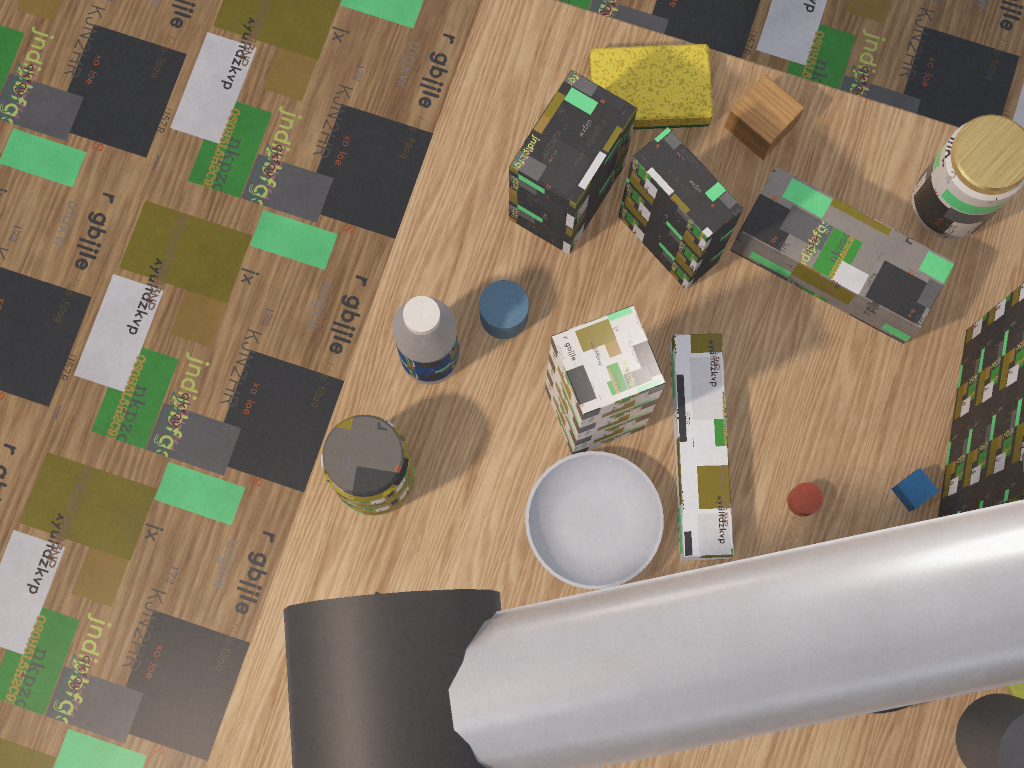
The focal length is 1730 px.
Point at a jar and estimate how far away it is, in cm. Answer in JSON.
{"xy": [971, 177], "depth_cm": 144.9}
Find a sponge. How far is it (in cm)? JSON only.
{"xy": [658, 83], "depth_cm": 158.8}
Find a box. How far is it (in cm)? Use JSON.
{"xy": [570, 161], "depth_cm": 143.8}
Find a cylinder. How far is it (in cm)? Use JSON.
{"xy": [805, 499], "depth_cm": 152.3}
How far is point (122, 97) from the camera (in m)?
2.409
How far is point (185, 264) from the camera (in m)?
2.365
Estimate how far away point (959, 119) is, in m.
2.408
